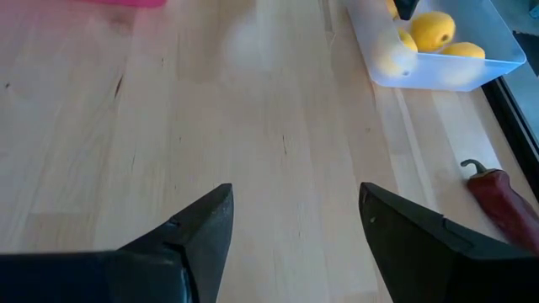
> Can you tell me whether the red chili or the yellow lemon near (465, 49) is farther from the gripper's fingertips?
The yellow lemon.
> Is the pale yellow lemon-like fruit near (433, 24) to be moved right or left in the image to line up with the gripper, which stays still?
Left.
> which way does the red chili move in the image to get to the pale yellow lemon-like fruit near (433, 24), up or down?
Up.
